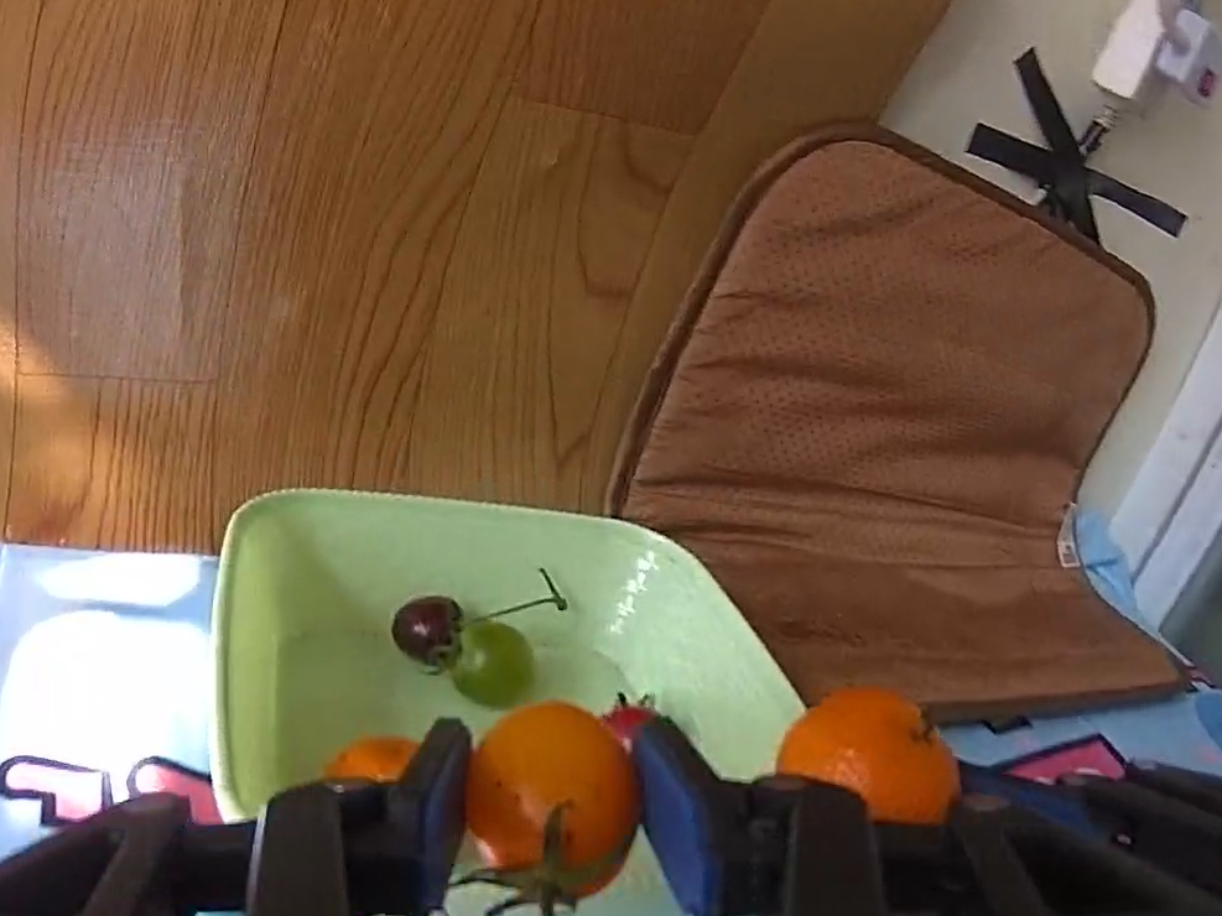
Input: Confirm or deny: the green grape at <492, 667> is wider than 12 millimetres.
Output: Yes
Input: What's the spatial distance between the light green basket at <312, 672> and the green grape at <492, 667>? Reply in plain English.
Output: They're about 63 millimetres apart.
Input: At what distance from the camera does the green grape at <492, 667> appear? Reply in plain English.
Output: Approximately 306 millimetres.
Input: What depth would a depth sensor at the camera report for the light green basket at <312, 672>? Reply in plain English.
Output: 310 millimetres from the camera.
